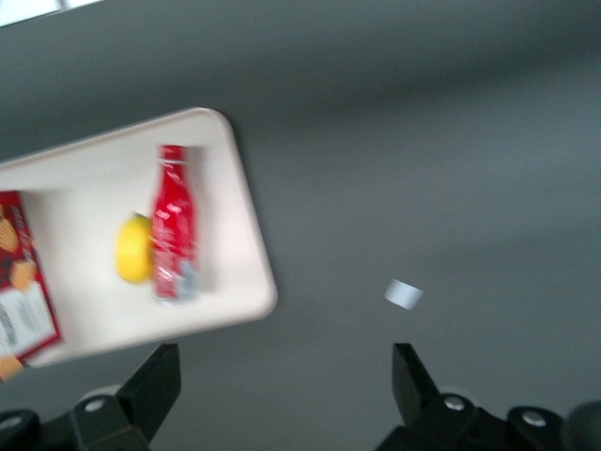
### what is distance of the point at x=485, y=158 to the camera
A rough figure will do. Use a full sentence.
The point at x=485, y=158 appears at a camera distance of 0.43m.

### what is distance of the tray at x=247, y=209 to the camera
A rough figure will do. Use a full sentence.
The tray at x=247, y=209 appears at a camera distance of 0.44m.

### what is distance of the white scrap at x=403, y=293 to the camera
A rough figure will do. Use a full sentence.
The white scrap at x=403, y=293 appears at a camera distance of 0.46m.

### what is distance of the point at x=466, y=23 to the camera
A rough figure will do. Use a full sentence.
The point at x=466, y=23 appears at a camera distance of 0.41m.

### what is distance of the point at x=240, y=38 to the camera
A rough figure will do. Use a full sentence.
The point at x=240, y=38 appears at a camera distance of 0.43m.

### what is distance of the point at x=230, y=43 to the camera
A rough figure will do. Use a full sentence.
The point at x=230, y=43 appears at a camera distance of 0.43m.

